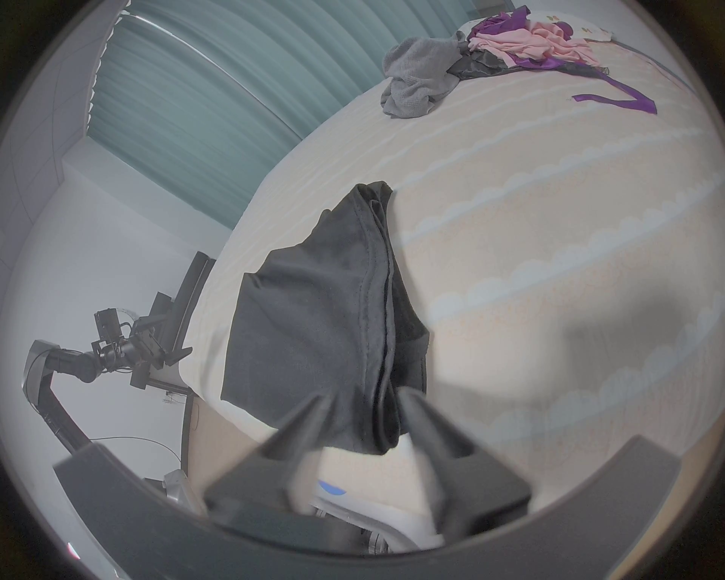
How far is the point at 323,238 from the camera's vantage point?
0.222 meters

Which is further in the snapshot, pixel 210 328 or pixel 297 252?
pixel 210 328

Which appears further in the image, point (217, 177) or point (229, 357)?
point (217, 177)

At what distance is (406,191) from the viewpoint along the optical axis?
0.633 ft

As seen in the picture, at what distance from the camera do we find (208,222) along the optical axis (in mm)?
1979

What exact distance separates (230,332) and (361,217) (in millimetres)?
302

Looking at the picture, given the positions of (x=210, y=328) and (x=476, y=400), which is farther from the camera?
(x=210, y=328)

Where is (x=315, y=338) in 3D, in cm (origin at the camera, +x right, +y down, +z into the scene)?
(-4.2, 4.4, 17.5)

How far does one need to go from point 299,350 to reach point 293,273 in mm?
96

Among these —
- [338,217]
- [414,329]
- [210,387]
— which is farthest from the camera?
[210,387]

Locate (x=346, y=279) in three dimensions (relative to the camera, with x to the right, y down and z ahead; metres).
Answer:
(-0.014, -0.009, 0.176)

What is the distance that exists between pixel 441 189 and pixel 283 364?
234mm

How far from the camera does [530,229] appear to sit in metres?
0.102

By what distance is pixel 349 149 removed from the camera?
363 millimetres

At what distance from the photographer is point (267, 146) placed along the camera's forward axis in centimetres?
135.1

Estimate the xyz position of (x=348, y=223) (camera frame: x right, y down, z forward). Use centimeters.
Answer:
(-1.4, -7.0, 19.8)

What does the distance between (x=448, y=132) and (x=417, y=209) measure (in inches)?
5.47

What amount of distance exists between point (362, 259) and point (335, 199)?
0.536 ft

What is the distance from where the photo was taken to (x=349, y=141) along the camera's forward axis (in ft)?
1.313

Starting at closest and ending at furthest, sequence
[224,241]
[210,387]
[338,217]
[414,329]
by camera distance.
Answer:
[414,329], [338,217], [210,387], [224,241]

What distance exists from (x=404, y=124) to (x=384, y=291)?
32.3 cm

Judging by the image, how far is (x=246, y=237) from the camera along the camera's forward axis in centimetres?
60.0

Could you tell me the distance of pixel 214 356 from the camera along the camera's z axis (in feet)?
1.166
